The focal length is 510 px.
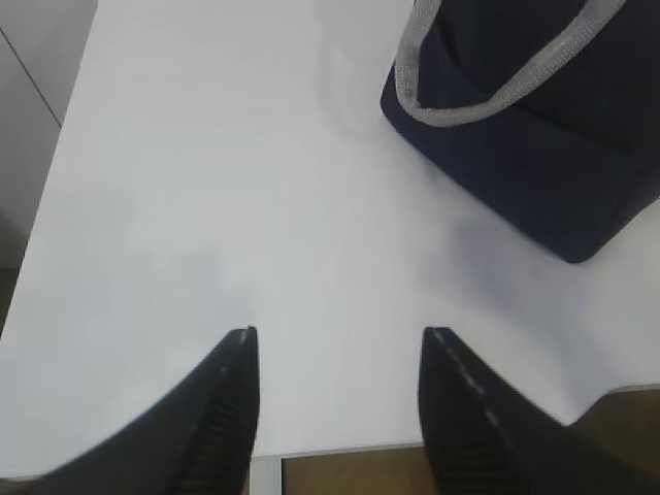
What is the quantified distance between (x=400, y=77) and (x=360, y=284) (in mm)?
152

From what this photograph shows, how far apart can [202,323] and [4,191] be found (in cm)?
72.7

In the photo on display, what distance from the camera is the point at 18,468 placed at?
30.7cm

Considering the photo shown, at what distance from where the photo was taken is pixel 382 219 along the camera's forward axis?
42.0 cm

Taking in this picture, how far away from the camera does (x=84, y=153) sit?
1.474 feet

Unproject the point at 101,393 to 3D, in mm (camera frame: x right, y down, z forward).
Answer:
(-150, 106, 335)

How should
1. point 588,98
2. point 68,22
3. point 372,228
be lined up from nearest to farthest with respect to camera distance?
1. point 588,98
2. point 372,228
3. point 68,22

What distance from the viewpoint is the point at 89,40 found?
0.537m

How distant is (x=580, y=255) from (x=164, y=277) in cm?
31.6

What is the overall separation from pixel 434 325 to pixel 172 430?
0.311 meters

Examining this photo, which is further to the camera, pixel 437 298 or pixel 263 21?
pixel 263 21

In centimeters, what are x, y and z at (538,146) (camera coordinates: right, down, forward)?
(14.0, -5.6, 34.2)

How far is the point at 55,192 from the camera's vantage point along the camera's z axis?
16.71 inches

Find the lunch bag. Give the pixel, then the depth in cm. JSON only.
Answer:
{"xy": [537, 145], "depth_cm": 34.2}

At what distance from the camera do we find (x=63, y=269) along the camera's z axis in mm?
385

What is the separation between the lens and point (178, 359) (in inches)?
13.76

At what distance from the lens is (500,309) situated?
14.81 inches

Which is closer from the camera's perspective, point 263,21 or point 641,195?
point 641,195
